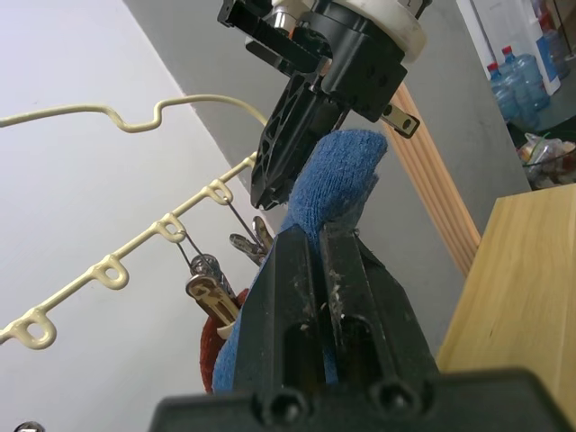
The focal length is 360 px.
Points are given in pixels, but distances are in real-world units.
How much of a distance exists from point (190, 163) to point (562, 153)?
48.03 inches

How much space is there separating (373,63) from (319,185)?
3.73 inches

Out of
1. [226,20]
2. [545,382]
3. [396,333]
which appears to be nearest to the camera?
[396,333]

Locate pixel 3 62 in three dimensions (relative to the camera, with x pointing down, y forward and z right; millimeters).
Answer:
(-317, 736, -605)

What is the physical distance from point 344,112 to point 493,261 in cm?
30.2

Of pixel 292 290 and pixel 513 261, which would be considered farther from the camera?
pixel 513 261

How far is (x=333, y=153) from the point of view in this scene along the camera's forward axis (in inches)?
3.72

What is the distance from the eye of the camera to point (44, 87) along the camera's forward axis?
774mm

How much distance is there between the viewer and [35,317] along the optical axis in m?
0.189

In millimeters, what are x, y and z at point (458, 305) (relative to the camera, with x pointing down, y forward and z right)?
(93, 355, 170)

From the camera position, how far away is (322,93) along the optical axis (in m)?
0.167

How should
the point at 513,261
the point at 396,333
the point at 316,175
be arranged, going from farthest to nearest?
1. the point at 513,261
2. the point at 316,175
3. the point at 396,333

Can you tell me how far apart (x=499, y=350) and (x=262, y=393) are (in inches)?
12.26

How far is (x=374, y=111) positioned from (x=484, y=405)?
14.6 cm

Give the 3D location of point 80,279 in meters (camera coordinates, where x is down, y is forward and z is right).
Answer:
(0.036, 0.190, -0.114)

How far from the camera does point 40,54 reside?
2.545 feet

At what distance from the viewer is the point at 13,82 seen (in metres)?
0.743

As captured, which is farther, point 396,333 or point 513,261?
point 513,261

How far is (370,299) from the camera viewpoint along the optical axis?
0.066 meters

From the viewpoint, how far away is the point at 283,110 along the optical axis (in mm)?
178

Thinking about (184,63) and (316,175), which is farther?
(184,63)

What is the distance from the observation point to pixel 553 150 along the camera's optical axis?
48.02 inches

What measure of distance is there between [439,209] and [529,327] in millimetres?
179
